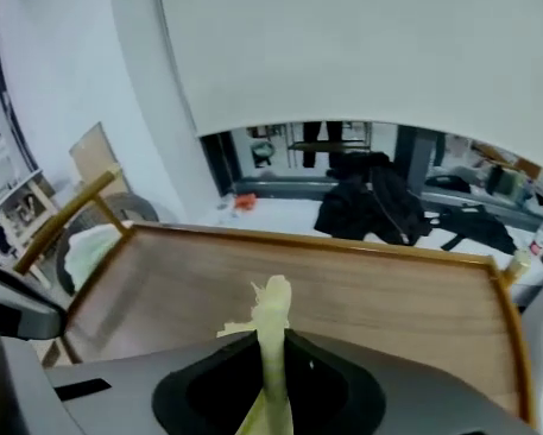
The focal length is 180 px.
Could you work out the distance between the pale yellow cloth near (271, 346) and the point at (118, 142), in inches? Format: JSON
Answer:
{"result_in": 38.2}
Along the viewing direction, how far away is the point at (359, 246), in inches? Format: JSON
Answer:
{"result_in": 7.8}
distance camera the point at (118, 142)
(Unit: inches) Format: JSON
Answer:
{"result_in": 25.3}
